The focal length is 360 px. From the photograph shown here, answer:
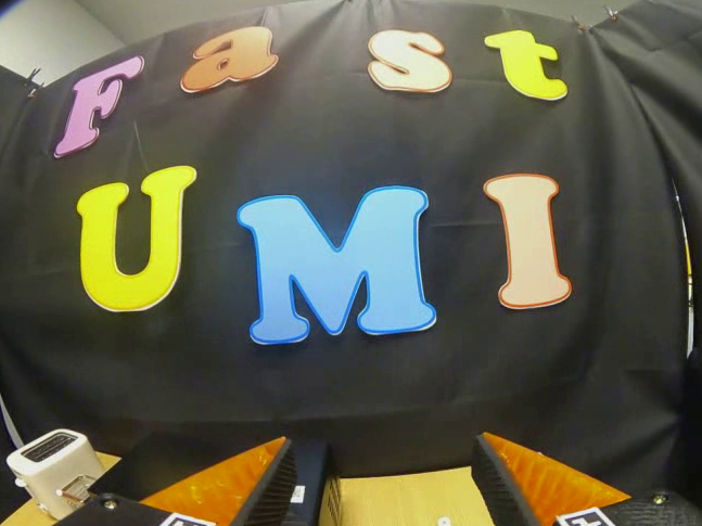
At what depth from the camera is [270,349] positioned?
605 millimetres

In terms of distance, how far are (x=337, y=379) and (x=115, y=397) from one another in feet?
1.637

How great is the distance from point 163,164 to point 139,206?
10.9cm

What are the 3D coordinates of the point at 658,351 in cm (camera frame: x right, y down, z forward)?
(68.7, 20.5, 52.6)

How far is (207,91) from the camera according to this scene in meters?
0.641

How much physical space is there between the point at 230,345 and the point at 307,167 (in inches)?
15.88

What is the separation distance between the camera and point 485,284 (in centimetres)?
61.1

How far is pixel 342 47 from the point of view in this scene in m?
0.666

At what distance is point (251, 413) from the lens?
593 millimetres

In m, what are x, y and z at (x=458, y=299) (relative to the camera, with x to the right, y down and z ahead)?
(0.196, 0.075, 0.610)

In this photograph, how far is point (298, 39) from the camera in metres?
0.668

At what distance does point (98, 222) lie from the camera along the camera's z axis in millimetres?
592

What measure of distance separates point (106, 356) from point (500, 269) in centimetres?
82.8

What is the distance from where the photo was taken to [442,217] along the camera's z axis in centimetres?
62.5

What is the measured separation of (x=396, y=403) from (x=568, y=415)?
39.3 centimetres

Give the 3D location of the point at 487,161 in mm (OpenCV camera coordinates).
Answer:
(268, -239, 633)

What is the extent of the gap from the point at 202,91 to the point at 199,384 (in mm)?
706

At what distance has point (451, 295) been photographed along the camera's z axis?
2.004 feet
